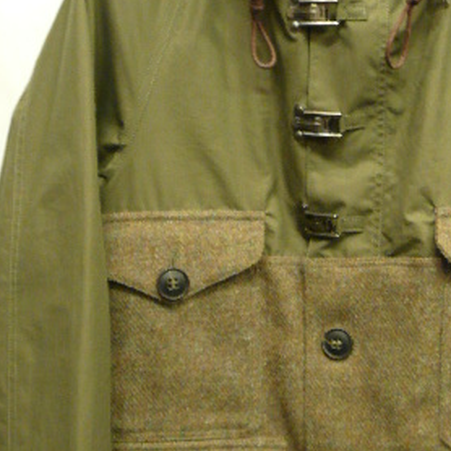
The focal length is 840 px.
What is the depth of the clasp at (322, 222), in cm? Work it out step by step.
Opposite edges: (299, 222), (338, 222)
Real size ≈ 3.4 cm
Size in pixels = 338 - 299 = 39 px
Distance = focal length * real size / size in pixels = 840 * 3.4 / 39 = 73.2 cm
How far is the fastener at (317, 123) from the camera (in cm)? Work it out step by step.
Opposite edges: (292, 124), (341, 124)
Real size ≈ 4.3 cm
Size in pixels = 341 - 292 = 49 px
Distance = focal length * real size / size in pixels = 840 * 4.3 / 49 = 73.7 cm
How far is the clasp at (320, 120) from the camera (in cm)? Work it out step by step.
Opposite edges: (292, 123), (341, 123)
Real size ≈ 4.2 cm
Size in pixels = 341 - 292 = 49 px
Distance = focal length * real size / size in pixels = 840 * 4.2 / 49 = 72.0 cm
